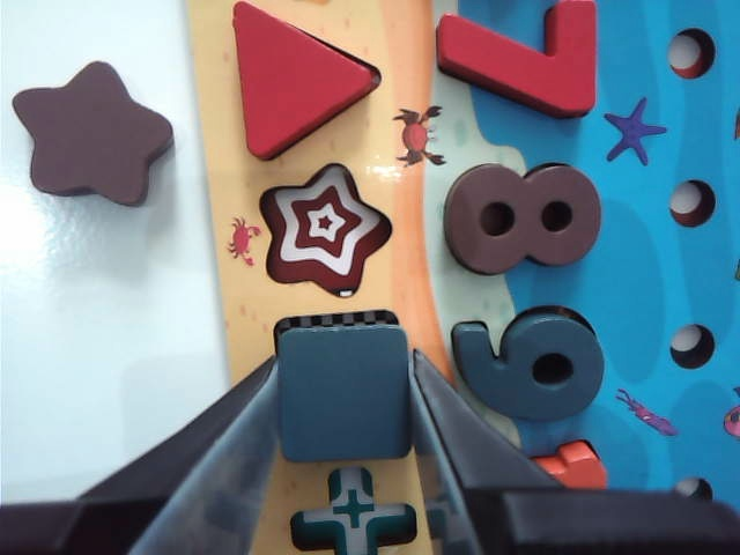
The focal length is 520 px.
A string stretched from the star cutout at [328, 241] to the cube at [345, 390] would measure 0.038 m.
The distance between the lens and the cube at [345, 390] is 0.120 m.
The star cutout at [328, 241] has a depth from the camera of 0.135 m.
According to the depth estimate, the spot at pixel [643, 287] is 0.135 m from the camera.
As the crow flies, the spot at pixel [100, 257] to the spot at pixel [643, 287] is 0.135 m.
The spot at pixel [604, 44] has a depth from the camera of 0.126 m.
